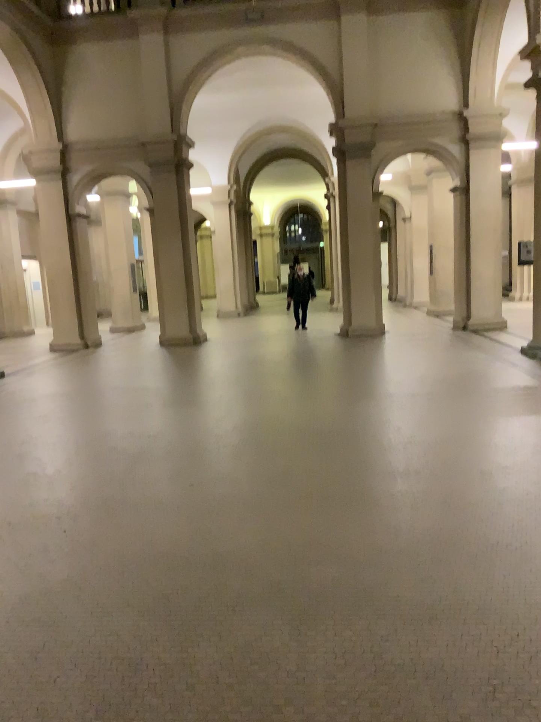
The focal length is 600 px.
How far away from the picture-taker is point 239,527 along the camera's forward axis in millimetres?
3771

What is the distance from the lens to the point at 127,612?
9.54 feet

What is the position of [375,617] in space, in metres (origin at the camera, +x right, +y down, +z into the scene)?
(0.48, 1.21, 2.75)

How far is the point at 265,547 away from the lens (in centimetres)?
348

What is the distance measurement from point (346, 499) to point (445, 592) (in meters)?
1.27

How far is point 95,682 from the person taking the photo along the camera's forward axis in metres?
2.39

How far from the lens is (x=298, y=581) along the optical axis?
3.09 m

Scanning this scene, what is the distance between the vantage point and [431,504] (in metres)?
3.94

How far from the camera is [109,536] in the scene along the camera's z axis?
3758 millimetres

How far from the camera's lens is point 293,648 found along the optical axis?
8.35ft

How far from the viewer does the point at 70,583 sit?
3207 mm

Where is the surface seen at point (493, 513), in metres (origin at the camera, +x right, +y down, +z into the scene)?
(1.39, 1.00, 3.73)

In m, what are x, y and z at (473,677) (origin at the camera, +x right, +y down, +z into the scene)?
(0.79, 1.25, 2.31)

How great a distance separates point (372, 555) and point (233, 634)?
97cm

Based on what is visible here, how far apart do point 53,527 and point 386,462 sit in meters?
2.51
